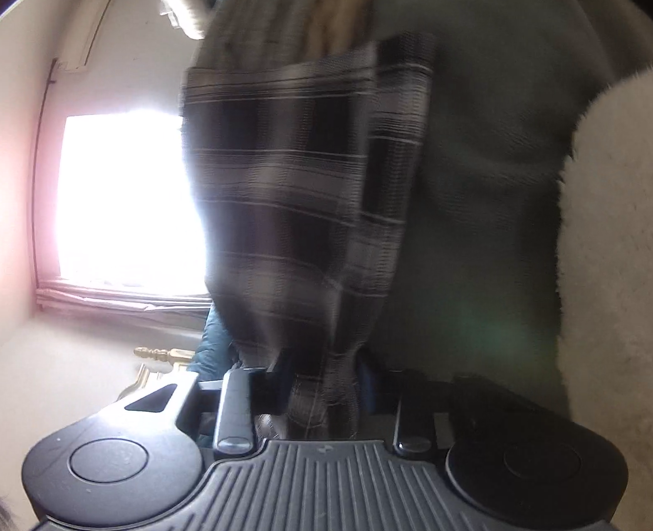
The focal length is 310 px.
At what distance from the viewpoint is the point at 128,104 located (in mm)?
1824

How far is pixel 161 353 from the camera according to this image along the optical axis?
198.3cm

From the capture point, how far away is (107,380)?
165.6 cm

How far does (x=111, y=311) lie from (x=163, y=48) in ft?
7.187

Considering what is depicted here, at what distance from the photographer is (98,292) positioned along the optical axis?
2148 mm

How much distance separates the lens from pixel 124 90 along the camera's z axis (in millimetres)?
1768

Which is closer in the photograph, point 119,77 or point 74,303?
point 119,77

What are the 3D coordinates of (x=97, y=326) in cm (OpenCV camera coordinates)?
(-201.6, 51.0, 214.6)

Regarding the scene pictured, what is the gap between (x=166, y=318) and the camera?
2319 mm

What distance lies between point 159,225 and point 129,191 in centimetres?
44.3

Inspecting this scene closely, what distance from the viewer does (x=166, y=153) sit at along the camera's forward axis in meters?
2.301

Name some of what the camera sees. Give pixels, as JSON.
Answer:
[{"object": "grey-green blanket", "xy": [486, 203]}, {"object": "white fluffy cover", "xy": [610, 245]}]

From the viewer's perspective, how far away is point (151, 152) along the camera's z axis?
2.264 meters

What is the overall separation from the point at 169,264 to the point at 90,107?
1636mm

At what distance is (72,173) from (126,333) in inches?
60.98

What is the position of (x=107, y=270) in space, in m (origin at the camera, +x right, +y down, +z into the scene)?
(-2.025, 0.017, 2.362)

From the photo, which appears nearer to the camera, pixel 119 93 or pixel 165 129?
pixel 119 93
